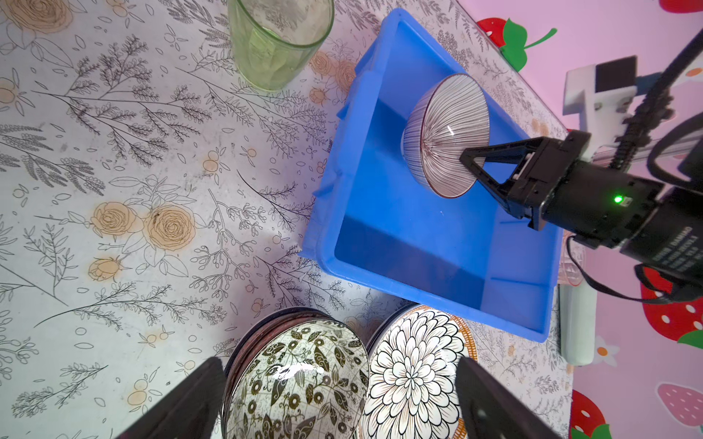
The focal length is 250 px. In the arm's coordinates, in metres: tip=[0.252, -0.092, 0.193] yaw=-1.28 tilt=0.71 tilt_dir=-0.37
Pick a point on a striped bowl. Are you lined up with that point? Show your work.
Striped bowl: at (447, 127)
Spot straight below the gripper: (255, 295)
Error right in the picture ~ 0.197 m
Error up in the picture ~ 0.178 m
Picture right, in the arm's axes = (cos(yaw), sin(yaw)) = (cos(-1.28), sin(-1.28)) = (0.287, -0.958)
Picture up, in the arm's axes = (-sin(yaw), cos(yaw)) = (0.958, 0.287)
Move = error right * picture right + error up * picture up = 0.197 * (0.287, -0.958) + 0.178 * (0.958, 0.287) = (0.227, -0.138) m
Goal = tip + move = (0.252, -0.092) + (0.227, -0.138) = (0.479, -0.230) m
Distance to move = sqrt(0.227**2 + (-0.138)**2) = 0.266 m
Lined up (within 0.02 m)? 0.266 >= 0.02, so no
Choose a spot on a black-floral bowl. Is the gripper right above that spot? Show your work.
Black-floral bowl: at (296, 371)
Spot straight below the gripper: (255, 295)
Error right in the picture ~ 0.034 m
Error up in the picture ~ -0.064 m
Picture right, in the arm's axes = (cos(yaw), sin(yaw)) = (cos(-1.28), sin(-1.28)) = (0.287, -0.958)
Picture up, in the arm's axes = (-sin(yaw), cos(yaw)) = (0.958, 0.287)
Move = error right * picture right + error up * picture up = 0.034 * (0.287, -0.958) + (-0.064) * (0.958, 0.287) = (-0.052, -0.051) m
Goal = tip + move = (0.252, -0.092) + (-0.052, -0.051) = (0.200, -0.143) m
Distance to move = sqrt((-0.052)**2 + (-0.051)**2) = 0.073 m
Lined up (within 0.02 m)? 0.073 >= 0.02, so no
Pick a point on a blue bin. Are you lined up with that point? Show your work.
Blue bin: at (447, 253)
Spot straight below the gripper: (255, 295)
Error right in the picture ~ 0.287 m
Error up in the picture ~ 0.037 m
Picture right, in the arm's axes = (cos(yaw), sin(yaw)) = (cos(-1.28), sin(-1.28)) = (0.287, -0.958)
Picture up, in the arm's axes = (-sin(yaw), cos(yaw)) = (0.958, 0.287)
Move = error right * picture right + error up * picture up = 0.287 * (0.287, -0.958) + 0.037 * (0.958, 0.287) = (0.118, -0.264) m
Goal = tip + move = (0.252, -0.092) + (0.118, -0.264) = (0.370, -0.356) m
Distance to move = sqrt(0.118**2 + (-0.264)**2) = 0.289 m
Lined up (within 0.02 m)? 0.289 >= 0.02, so no
